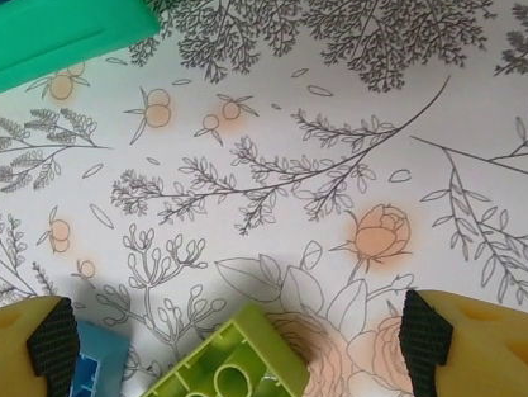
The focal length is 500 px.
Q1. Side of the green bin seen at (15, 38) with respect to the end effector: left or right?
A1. left

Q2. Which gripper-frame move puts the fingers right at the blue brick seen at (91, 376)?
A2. left by 5 cm, down by 9 cm and forward by 6 cm

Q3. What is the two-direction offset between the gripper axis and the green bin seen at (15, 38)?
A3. left by 7 cm and up by 3 cm

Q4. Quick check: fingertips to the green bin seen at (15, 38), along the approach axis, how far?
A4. 10 cm

